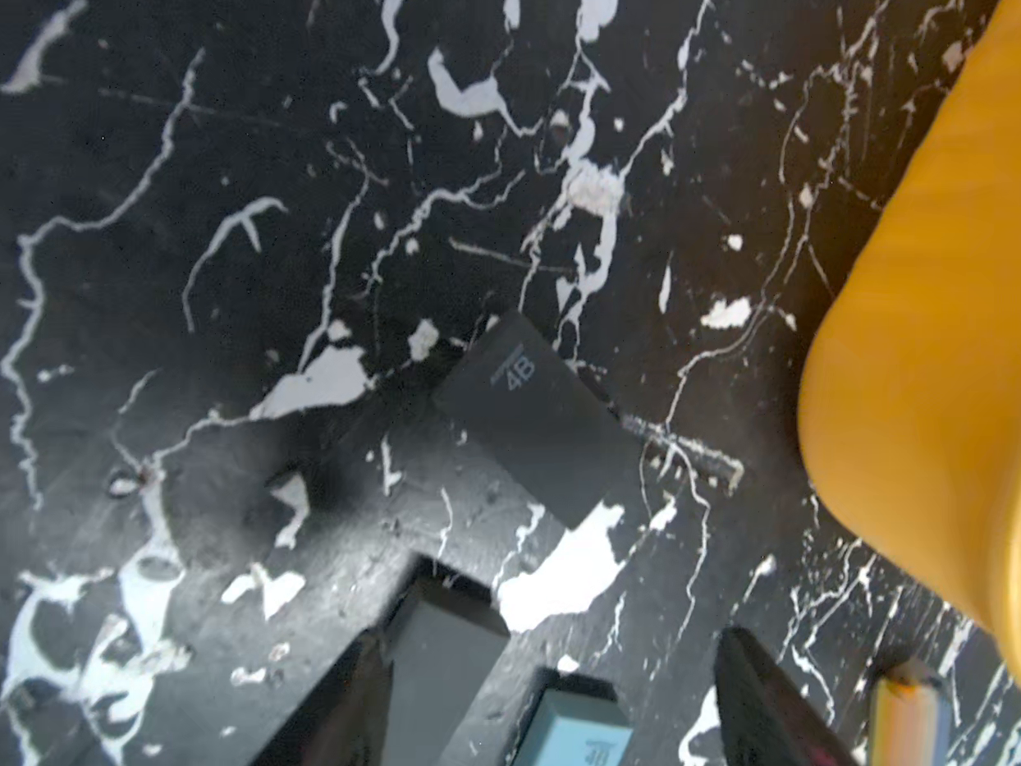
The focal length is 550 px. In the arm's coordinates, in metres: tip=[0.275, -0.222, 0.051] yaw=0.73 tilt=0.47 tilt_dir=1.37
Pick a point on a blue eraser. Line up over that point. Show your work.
Blue eraser: at (561, 761)
Going straight down, the gripper lands at: (494, 540)
Offset right in the image ≈ 0.013 m
Offset up in the image ≈ -0.055 m
Image right, in the arm's axes = (cos(yaw), sin(yaw)) = (cos(0.73), sin(0.73)) = (0.745, 0.667)
Image up, in the arm's axes = (-sin(yaw), cos(yaw)) = (-0.667, 0.745)
Move = offset right × image right + offset up × image up = 0.013 × (0.745, 0.667) + (-0.055) × (-0.667, 0.745) = (0.046, -0.032) m
Target = tip + move = (0.275, -0.222) + (0.046, -0.032) = (0.321, -0.254) m
Length of the move = √(0.046² + (-0.032)²) = 0.056 m
Lined up before the move (within 0.02 m)? 0.056 ≥ 0.02, so no
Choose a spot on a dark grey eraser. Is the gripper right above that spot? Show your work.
Dark grey eraser: at (441, 658)
Going straight down, the gripper lands at: (494, 540)
Offset right in the image ≈ -0.015 m
Offset up in the image ≈ -0.019 m
Image right, in the arm's axes = (cos(yaw), sin(yaw)) = (cos(0.73), sin(0.73)) = (0.745, 0.667)
Image up, in the arm's axes = (-sin(yaw), cos(yaw)) = (-0.667, 0.745)
Move = offset right × image right + offset up × image up = -0.015 × (0.745, 0.667) + (-0.019) × (-0.667, 0.745) = (0.001, -0.024) m
Target = tip + move = (0.275, -0.222) + (0.001, -0.024) = (0.276, -0.246) m
Length of the move = √(0.001² + (-0.024)²) = 0.024 m
Lined up (within 0.02 m)? 0.024 ≥ 0.02, so no
